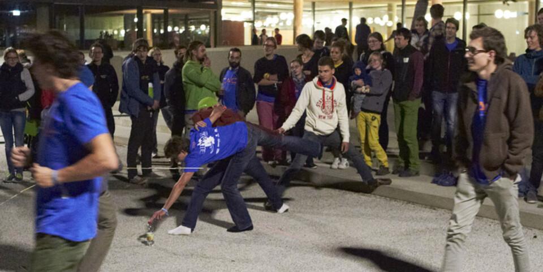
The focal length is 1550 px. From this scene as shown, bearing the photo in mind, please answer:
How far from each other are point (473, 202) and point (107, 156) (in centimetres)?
390

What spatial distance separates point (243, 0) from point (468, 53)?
53202 millimetres

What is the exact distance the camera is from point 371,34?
21.3 m

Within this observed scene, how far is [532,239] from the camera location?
14.3m

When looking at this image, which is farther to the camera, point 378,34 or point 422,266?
point 378,34

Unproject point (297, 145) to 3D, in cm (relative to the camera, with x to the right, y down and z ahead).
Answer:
(28, 10, 1625)

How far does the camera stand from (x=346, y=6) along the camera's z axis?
70.9m

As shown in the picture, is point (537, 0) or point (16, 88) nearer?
point (16, 88)

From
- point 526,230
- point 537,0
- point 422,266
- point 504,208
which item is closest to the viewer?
point 504,208

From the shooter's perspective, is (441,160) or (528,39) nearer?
(528,39)

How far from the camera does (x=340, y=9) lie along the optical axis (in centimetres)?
7069

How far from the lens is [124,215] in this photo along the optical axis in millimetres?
16750

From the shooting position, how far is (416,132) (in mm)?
20266

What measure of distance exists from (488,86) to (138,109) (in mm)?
10972

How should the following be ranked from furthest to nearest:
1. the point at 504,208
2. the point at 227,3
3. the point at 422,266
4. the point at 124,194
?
the point at 227,3 → the point at 124,194 → the point at 422,266 → the point at 504,208

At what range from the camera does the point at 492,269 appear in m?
12.4

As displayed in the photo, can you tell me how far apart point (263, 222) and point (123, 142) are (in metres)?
12.6

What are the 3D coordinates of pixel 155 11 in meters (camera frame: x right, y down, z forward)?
(-3.82, -4.12, 51.12)

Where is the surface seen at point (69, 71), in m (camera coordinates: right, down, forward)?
(-0.96, -0.31, 7.35)

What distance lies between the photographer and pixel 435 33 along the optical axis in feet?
66.0

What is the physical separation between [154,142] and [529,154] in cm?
691

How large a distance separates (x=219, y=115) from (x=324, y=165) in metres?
7.26

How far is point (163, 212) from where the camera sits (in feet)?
44.4
